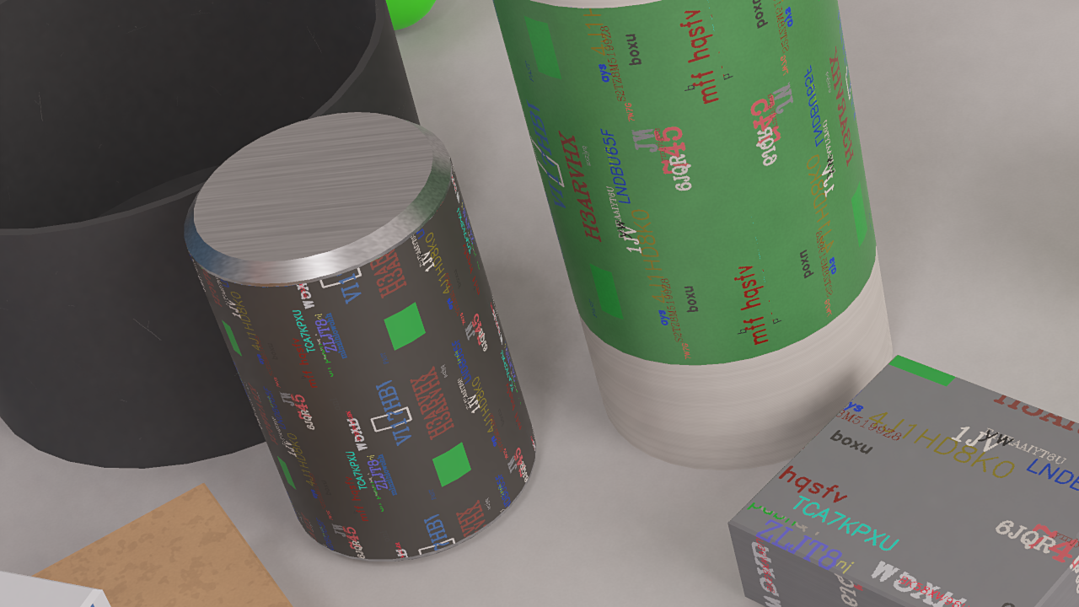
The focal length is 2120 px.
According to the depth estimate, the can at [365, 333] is 55 cm from the camera.
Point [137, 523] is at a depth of 57 cm.
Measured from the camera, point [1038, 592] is 50 cm away.
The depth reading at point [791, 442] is 60 cm.
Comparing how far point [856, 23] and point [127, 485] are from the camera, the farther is point [856, 23].
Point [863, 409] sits 57 cm from the camera.
